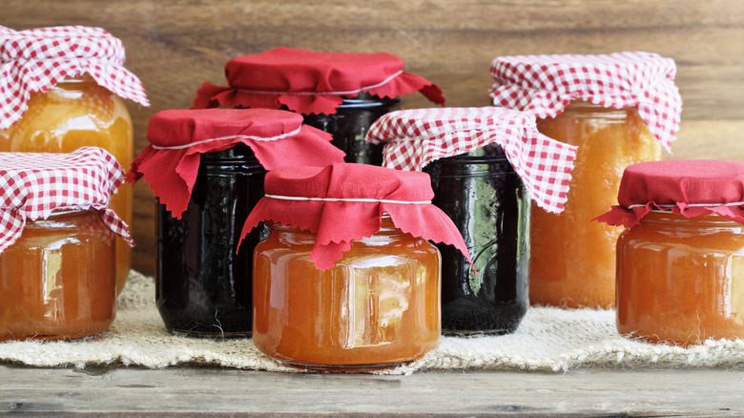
point-to-point distance the jam label-free jar at [605, 143]–the red cloth jar lid cover at [312, 81]	181 millimeters
the glass jar at [590, 196] z distance from camera	815 millimeters
the red cloth jar lid cover at [312, 81] major axis length	141 millimeters
the jam label-free jar at [605, 143] estimated length	153 millimeters
